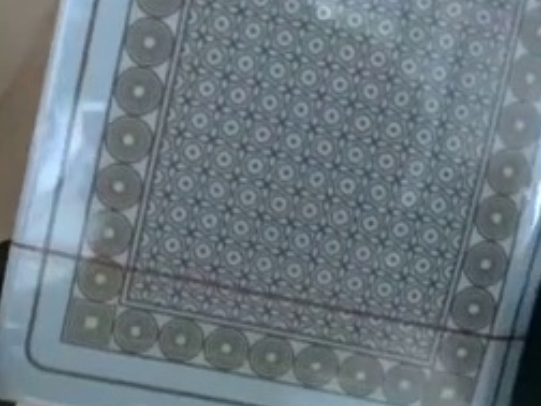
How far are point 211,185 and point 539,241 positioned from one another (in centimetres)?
3.9

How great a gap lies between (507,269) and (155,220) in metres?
0.041

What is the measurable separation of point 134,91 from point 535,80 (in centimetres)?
4.5

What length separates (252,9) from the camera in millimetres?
74

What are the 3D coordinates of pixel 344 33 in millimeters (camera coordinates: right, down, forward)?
(8, -19, 76)

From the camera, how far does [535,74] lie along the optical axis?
0.264ft

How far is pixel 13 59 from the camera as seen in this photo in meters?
0.102

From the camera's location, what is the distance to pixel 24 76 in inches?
4.07

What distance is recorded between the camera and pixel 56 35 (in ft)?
0.235

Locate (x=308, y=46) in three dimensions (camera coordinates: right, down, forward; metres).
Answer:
(0.004, -0.017, 0.075)

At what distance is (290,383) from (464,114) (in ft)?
0.119

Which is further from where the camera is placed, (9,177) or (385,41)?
(9,177)

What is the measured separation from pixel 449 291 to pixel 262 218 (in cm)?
2.4

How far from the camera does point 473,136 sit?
0.081 meters

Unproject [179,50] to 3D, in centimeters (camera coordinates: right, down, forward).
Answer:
(-1.0, -1.6, 7.3)

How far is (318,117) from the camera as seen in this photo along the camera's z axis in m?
0.077

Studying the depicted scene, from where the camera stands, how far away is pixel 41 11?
10.0 cm

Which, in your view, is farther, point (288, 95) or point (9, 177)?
point (9, 177)

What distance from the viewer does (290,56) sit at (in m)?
0.075

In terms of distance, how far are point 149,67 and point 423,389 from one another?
0.162 feet
